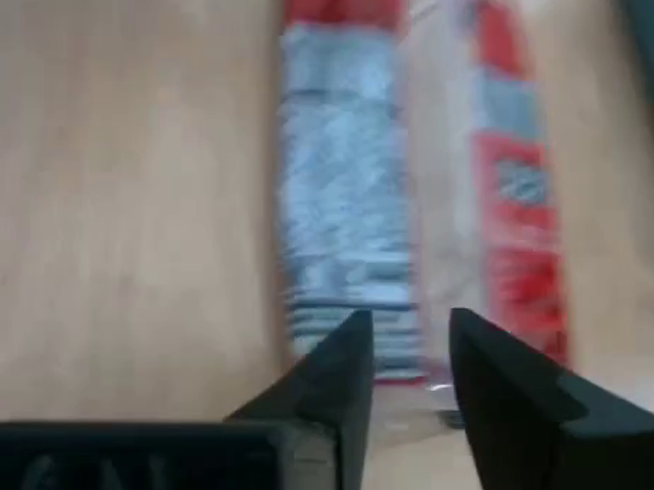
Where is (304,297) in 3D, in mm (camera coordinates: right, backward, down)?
(-5, -116, 13)

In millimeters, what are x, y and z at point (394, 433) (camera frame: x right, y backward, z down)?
(19, -127, 53)

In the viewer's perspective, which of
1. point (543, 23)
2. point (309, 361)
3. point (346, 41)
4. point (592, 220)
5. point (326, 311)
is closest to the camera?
point (309, 361)

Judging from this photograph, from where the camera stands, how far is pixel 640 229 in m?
0.189

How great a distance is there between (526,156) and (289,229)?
0.091 meters

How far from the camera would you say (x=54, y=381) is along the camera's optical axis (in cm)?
10.5

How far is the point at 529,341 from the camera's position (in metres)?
0.138

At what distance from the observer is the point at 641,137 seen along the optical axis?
0.208 m

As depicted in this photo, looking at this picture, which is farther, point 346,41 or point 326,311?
point 346,41

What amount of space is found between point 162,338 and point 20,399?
0.098 ft

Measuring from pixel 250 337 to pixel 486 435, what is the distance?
0.065 meters

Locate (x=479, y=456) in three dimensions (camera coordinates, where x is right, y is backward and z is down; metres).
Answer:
(0.029, -0.084, 0.040)

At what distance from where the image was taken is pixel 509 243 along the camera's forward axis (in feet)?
0.470

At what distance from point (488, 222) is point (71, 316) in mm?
117

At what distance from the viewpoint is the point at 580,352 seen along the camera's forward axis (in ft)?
0.519

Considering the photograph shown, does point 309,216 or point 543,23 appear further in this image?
point 543,23

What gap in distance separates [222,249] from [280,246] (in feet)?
0.052

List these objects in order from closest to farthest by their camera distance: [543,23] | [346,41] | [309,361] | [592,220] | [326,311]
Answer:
[309,361] < [326,311] < [346,41] < [592,220] < [543,23]

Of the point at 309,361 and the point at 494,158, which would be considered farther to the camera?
the point at 494,158

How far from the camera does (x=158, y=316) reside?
4.54 inches

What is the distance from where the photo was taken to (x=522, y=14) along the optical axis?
0.657 ft

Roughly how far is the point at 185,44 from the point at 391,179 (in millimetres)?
72

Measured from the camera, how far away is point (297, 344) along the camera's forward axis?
0.116 metres
